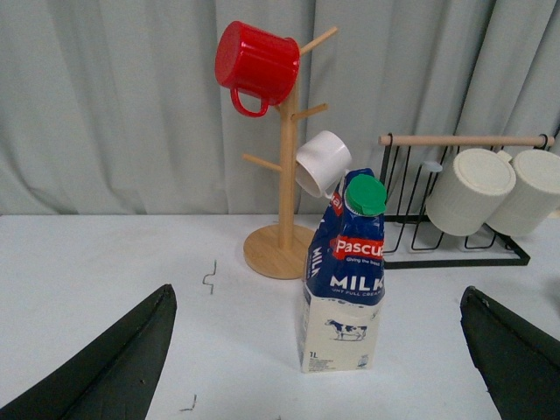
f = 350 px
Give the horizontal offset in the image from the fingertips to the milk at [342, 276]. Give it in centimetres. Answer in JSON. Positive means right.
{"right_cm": 4.1}
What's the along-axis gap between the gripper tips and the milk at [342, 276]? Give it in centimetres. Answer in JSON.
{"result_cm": 14.1}
